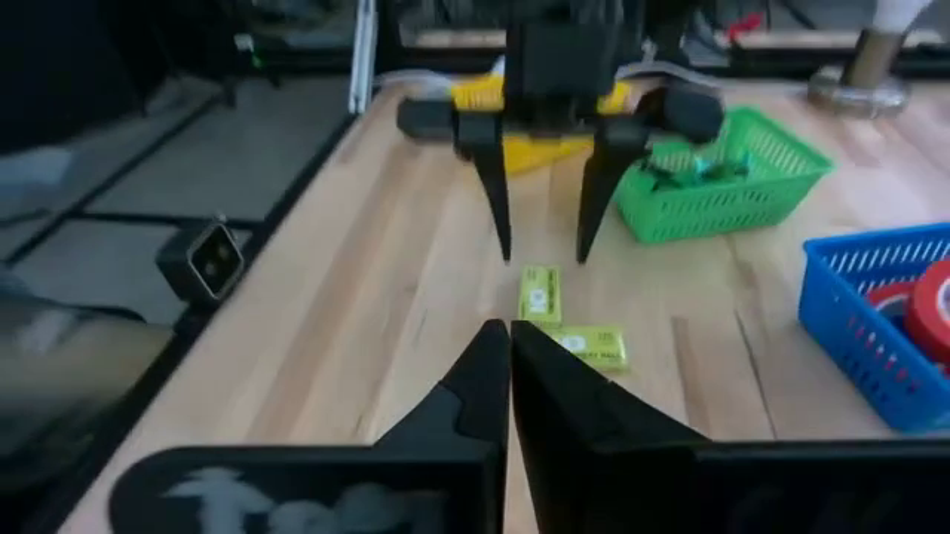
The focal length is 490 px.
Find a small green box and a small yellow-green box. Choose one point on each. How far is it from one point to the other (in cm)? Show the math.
Small green box: pixel (739, 202), depth ≈ 36.0 cm
Small yellow-green box: pixel (539, 303), depth ≈ 33.4 cm
Difference across the image ≈ 17.0 cm
Depth difference = 36.0 - 33.4 = 2.6 cm
Total distance = √(difference across the image² + depth difference²) = √(17.0² + 2.6²) = 17.2 cm
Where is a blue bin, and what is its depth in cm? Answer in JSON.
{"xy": [858, 261], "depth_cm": 30.1}
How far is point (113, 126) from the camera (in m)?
2.698
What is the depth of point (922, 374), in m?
0.226
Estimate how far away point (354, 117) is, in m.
0.588
